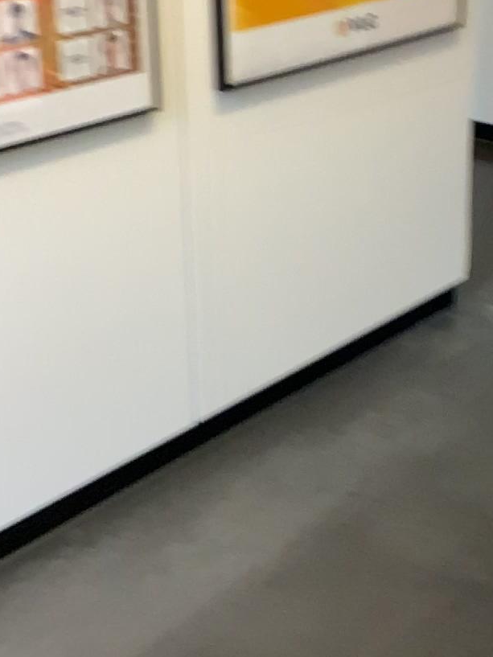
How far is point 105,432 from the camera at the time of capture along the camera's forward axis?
9.09 ft

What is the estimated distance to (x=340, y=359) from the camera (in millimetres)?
3436

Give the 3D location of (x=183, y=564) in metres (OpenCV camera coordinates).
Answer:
(-0.12, 0.48, 2.65)

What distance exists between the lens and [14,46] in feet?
7.51

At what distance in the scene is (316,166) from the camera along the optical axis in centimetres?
306

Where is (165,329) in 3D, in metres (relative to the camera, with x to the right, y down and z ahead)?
(-0.17, 0.00, 2.83)

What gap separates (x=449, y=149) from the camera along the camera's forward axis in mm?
3493

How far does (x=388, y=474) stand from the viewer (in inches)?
116

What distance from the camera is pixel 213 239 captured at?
9.39 ft

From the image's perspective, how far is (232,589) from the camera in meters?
2.58

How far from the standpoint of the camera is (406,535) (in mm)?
2729
